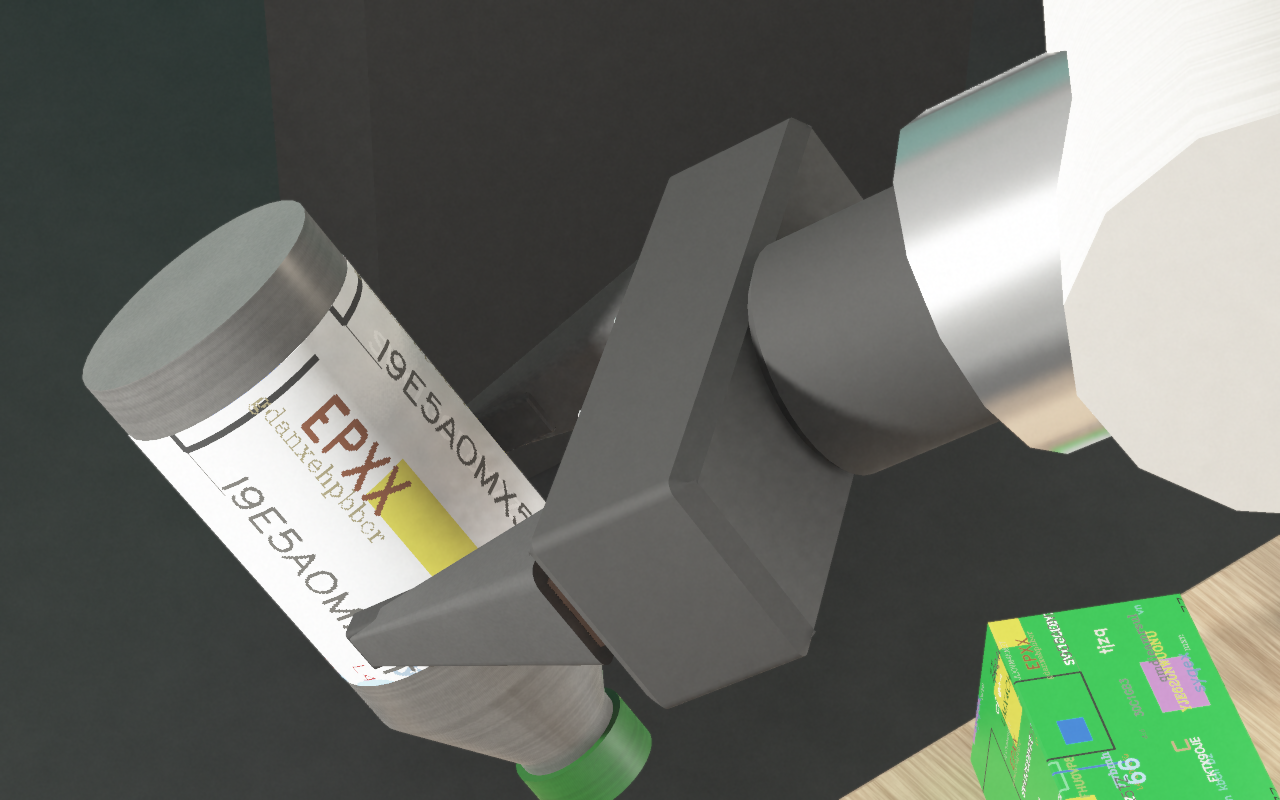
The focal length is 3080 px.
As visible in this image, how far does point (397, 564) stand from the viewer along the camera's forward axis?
667mm

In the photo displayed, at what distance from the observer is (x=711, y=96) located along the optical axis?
7.875 feet

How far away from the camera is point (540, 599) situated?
61.7cm

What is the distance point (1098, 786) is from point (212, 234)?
411mm

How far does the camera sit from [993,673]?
1.04 metres

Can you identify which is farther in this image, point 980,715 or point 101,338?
point 980,715

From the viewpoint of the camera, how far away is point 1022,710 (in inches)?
39.82

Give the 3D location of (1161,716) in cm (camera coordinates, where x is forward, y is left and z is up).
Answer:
(100.7, -17.1, -10.3)

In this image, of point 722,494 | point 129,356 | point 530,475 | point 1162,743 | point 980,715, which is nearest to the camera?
point 722,494

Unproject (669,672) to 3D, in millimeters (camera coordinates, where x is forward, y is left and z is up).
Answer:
(612, -6, -54)

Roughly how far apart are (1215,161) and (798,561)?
0.13m

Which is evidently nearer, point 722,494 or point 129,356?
point 722,494

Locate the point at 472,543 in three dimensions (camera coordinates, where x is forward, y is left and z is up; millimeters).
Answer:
(673, 37, -31)

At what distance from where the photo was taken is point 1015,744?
1.02 metres

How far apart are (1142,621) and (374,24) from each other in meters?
1.20

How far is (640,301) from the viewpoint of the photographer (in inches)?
25.94

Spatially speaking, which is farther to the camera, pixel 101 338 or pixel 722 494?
pixel 101 338

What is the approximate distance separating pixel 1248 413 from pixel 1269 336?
1.9 centimetres

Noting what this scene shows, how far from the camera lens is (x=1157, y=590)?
244.0cm

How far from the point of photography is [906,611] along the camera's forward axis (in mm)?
2419

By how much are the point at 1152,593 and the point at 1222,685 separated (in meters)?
1.44

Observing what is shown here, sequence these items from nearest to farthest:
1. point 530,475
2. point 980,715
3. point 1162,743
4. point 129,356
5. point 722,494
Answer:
point 722,494, point 129,356, point 1162,743, point 980,715, point 530,475

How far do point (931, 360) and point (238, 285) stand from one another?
0.15 meters
